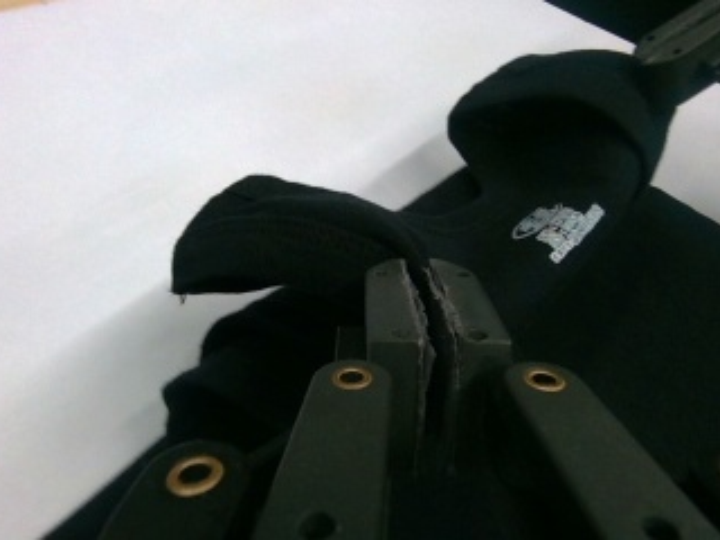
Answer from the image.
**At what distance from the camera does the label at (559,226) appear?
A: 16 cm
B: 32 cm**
A

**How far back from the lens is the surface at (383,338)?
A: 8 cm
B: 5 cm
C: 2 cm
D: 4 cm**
A

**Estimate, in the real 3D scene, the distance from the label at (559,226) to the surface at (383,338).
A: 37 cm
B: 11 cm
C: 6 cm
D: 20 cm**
B

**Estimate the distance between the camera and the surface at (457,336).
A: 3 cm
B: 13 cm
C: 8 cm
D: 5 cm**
C

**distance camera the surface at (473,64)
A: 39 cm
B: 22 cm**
A

